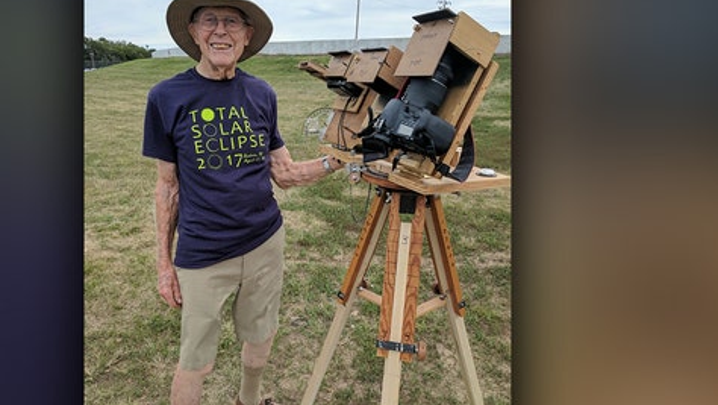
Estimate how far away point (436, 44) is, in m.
1.30
